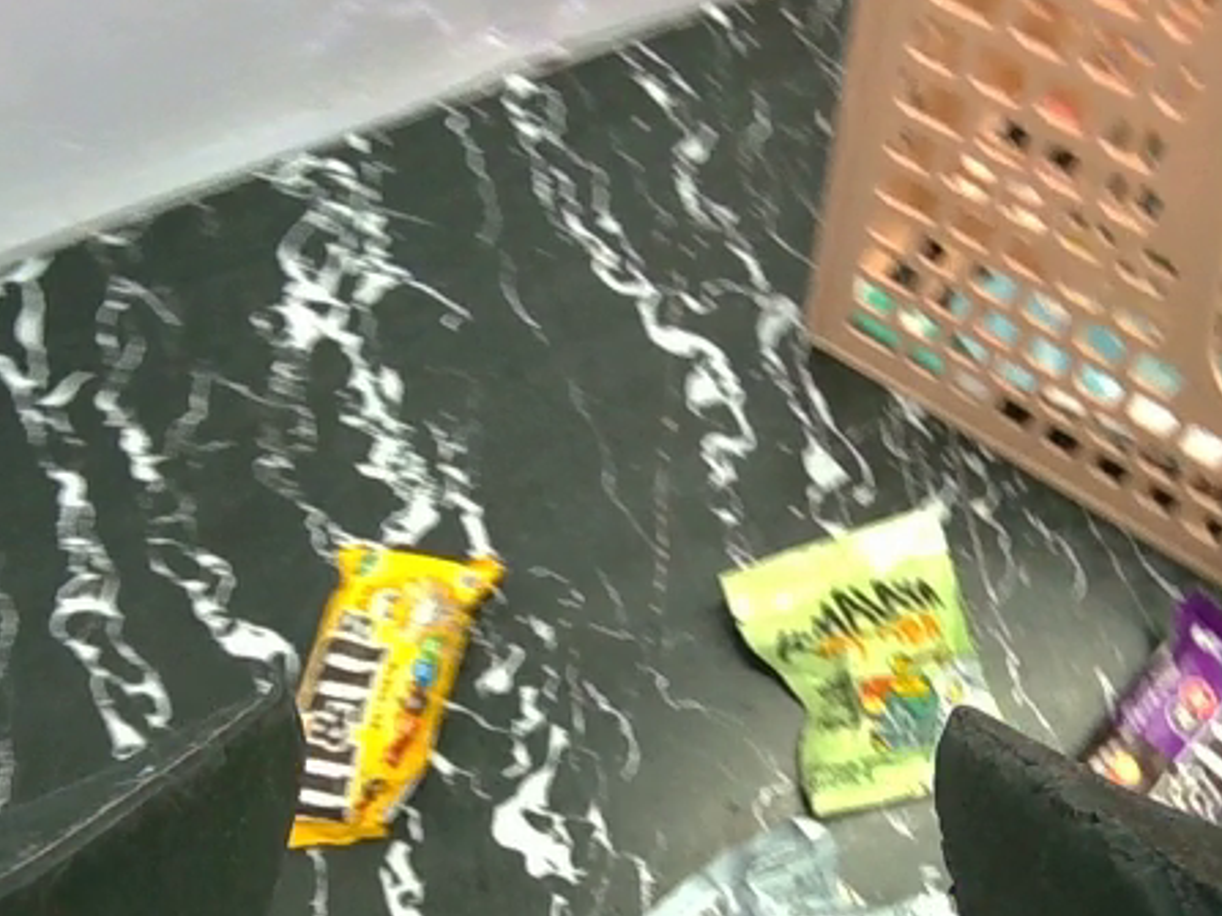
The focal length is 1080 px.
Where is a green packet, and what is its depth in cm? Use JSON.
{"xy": [854, 616], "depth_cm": 40.4}
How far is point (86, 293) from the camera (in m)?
0.500
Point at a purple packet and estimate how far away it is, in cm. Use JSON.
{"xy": [1212, 698], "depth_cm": 37.5}
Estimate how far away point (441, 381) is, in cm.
47.1
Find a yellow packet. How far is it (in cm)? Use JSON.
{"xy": [392, 635], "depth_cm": 40.6}
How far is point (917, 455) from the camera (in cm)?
44.4
